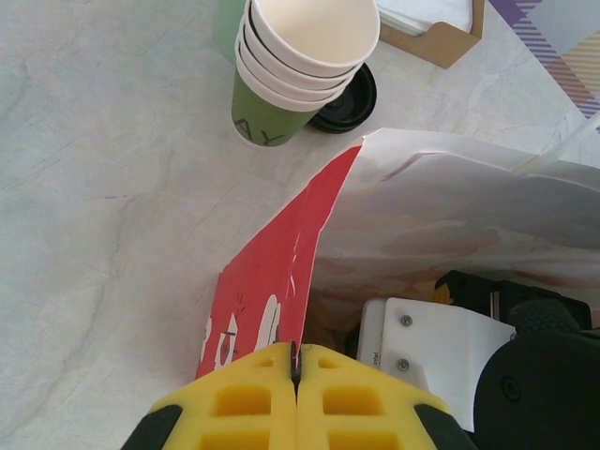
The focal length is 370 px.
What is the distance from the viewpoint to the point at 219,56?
1.243ft

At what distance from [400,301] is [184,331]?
0.202 meters

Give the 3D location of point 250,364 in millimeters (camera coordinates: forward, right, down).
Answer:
(78, -9, 29)

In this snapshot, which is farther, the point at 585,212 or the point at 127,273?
the point at 127,273

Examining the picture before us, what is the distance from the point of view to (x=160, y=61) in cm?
35.7

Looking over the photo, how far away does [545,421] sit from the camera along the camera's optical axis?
0.293 feet

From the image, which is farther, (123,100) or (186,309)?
(123,100)

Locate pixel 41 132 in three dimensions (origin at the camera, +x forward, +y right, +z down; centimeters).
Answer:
(30.8, -21.4, -7.9)

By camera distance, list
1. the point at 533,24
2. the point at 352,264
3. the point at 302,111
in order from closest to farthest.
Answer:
1. the point at 352,264
2. the point at 302,111
3. the point at 533,24

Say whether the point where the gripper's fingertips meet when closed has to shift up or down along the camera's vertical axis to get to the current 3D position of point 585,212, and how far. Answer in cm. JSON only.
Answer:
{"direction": "up", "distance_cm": 4.1}

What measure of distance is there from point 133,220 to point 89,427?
0.530ft

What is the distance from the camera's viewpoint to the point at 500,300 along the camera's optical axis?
0.197 m

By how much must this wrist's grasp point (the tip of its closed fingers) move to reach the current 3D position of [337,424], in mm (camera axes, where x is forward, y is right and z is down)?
(-34, 6, -3)

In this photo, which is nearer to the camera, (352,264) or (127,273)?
(352,264)

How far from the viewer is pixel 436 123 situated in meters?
0.455

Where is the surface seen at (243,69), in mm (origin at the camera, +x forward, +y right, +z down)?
(263, -37, -112)

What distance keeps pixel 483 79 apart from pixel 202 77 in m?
0.381

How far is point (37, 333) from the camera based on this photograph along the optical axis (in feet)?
0.903

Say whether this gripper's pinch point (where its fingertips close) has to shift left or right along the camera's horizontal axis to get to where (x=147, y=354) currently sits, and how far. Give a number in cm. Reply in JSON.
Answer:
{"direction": "left", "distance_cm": 12.0}

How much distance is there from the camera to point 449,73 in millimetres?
483

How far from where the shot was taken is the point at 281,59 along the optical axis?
9.06 inches

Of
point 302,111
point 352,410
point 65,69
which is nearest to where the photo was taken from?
point 352,410

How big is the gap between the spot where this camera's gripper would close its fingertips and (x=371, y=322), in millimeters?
93

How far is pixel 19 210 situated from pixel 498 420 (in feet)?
1.118

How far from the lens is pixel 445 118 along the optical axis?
462mm

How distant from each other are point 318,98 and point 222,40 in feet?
0.585
